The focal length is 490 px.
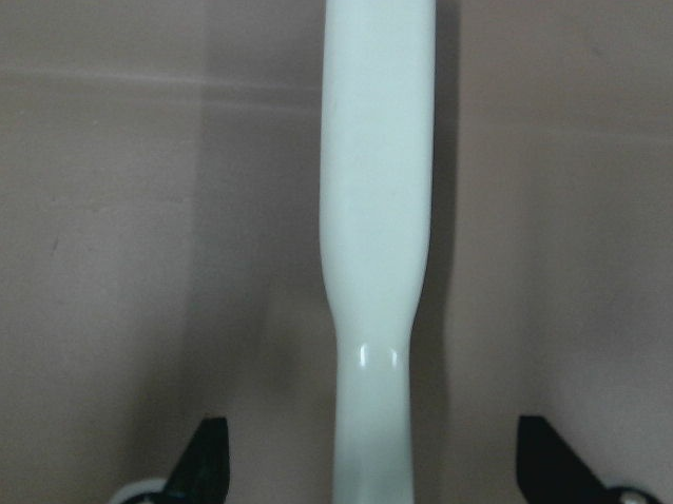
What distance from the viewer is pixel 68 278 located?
219 millimetres

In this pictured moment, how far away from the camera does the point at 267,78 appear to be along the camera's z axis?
227 millimetres

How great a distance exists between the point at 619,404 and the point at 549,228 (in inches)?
3.23

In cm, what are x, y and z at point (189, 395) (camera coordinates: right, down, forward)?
(-6.4, 6.3, 21.4)

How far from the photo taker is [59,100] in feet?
0.746

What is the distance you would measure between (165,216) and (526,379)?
6.91 inches

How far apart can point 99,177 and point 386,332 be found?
0.152 m

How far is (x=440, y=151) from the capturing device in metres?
0.223

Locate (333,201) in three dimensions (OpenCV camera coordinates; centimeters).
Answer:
(-0.1, -1.7, 16.7)

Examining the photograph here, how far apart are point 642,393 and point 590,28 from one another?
16.8 cm

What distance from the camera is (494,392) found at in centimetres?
21.2

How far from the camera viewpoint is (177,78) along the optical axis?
22.8cm

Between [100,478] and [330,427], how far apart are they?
0.101m

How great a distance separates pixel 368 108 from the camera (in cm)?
16.8

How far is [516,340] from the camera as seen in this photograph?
214 mm

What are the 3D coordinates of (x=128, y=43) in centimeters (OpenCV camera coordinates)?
(-9.8, -9.8, 23.0)

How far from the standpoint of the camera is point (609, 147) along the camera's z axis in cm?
22.2

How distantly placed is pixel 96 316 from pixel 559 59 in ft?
0.791
